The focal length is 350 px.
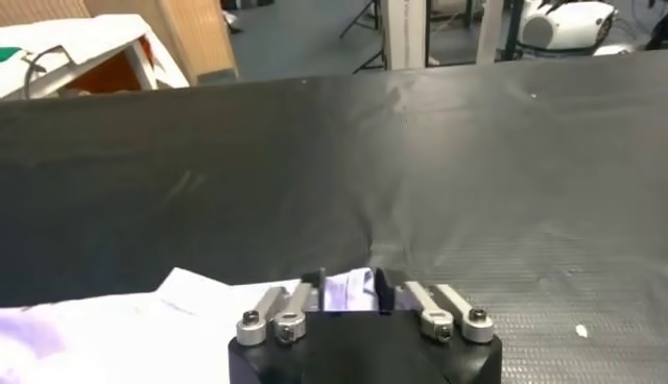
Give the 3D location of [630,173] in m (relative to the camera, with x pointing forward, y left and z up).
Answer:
(0.272, -0.236, 0.019)

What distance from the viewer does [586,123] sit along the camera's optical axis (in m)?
0.327

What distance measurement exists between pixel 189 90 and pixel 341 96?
24.6cm

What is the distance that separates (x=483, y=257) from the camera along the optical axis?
232 mm

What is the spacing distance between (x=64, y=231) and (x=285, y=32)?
138.91 inches

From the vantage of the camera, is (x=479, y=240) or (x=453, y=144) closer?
(x=479, y=240)

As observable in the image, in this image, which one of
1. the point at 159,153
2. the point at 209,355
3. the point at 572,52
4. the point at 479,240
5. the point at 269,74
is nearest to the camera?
the point at 209,355

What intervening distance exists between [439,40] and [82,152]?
2.803m

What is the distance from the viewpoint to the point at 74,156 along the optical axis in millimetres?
416

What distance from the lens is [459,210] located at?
267mm

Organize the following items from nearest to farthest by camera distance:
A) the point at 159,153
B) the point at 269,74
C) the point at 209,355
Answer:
the point at 209,355 → the point at 159,153 → the point at 269,74

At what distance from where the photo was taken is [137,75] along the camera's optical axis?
1112mm

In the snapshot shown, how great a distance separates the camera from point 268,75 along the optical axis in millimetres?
2656

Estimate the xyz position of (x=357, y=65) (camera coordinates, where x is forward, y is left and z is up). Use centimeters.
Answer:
(255.9, -16.0, 99.0)

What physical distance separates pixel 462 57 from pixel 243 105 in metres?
2.346

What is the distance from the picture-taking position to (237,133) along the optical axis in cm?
40.2

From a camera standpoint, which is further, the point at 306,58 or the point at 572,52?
the point at 306,58

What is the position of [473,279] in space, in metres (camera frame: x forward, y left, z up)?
(0.221, -0.089, -0.052)

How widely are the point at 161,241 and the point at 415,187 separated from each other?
0.218 meters

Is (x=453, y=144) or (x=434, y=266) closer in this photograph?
(x=434, y=266)

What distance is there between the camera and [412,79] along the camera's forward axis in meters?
0.444

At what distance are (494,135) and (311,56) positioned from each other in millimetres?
2747

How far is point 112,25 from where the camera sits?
957 millimetres
